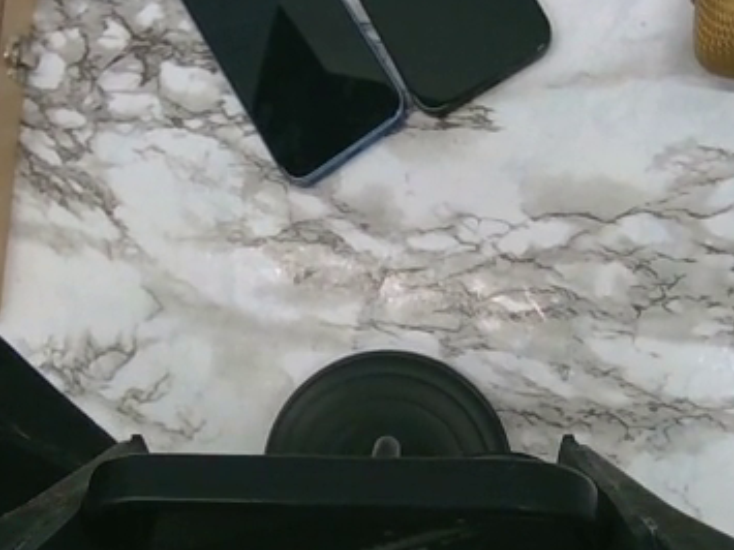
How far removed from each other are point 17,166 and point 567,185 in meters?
0.304

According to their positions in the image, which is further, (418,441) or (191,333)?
(191,333)

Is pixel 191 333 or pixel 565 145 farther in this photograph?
pixel 191 333

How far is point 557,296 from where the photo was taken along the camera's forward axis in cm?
36.8

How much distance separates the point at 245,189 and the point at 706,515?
10.59 inches

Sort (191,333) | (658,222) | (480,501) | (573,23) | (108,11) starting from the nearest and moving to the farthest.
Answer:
(480,501) → (658,222) → (573,23) → (191,333) → (108,11)

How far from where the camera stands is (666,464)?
0.343 meters

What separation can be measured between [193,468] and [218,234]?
1.070ft

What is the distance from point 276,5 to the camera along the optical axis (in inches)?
16.61

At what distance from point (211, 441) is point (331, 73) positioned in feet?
0.632

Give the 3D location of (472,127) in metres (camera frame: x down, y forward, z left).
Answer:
(-0.069, 0.391, -0.050)

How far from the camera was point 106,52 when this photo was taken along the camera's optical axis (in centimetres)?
46.0

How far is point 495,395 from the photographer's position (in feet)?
1.213

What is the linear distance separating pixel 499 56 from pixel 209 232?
0.550 feet

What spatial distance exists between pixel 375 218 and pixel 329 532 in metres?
0.298

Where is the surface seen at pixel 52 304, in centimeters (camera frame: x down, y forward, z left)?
(1.7, 44.9, 17.2)

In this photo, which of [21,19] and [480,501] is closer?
[480,501]

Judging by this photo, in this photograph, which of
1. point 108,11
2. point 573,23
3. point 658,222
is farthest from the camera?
point 108,11

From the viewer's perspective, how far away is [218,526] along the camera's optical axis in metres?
0.109

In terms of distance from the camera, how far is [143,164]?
0.443 meters

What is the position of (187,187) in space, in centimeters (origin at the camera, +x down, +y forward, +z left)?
(-4.5, 43.4, 9.4)

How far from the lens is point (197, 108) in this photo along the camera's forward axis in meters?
0.438

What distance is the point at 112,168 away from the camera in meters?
0.449
